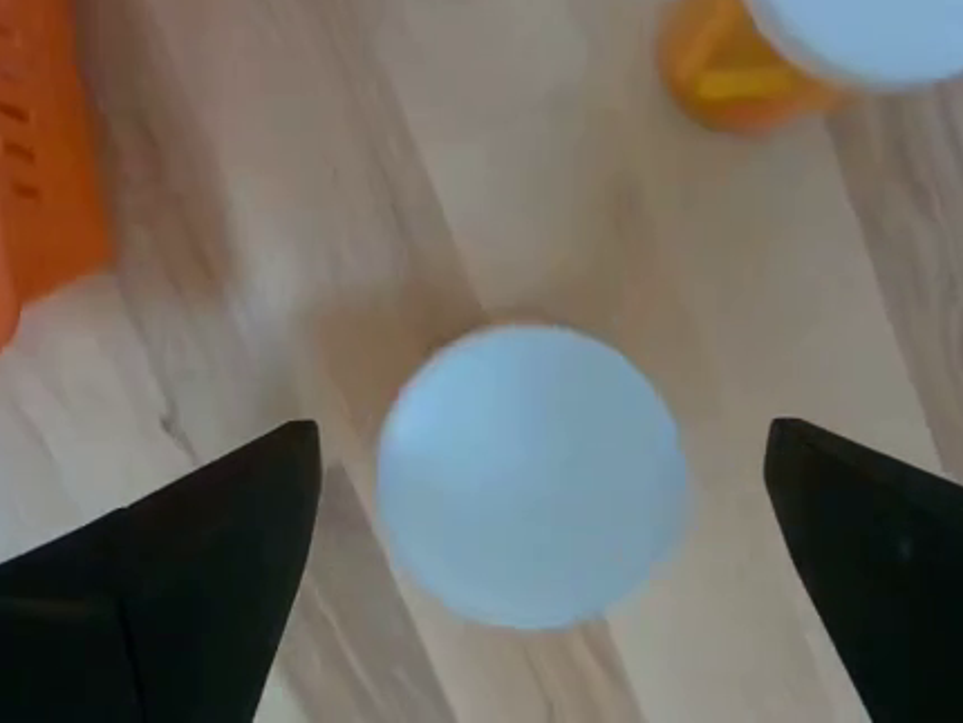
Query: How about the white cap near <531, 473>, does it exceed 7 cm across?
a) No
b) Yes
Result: a) No
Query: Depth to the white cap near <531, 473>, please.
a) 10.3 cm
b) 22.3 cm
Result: a) 10.3 cm
